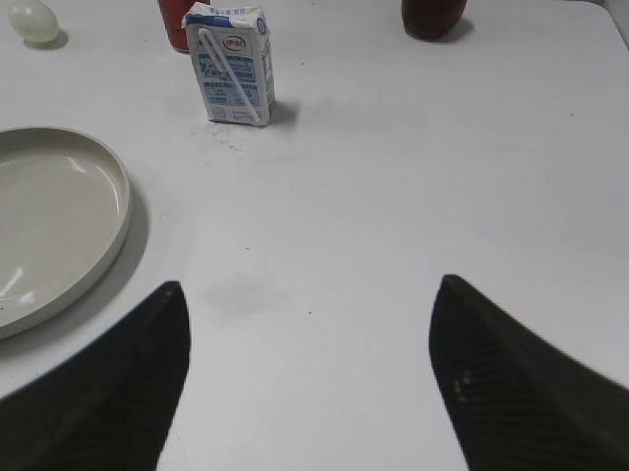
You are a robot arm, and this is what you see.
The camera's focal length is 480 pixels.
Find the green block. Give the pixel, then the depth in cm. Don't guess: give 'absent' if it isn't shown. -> absent
Tell me the distance from the camera to point (x=434, y=55). -> Around 54.8 centimeters.
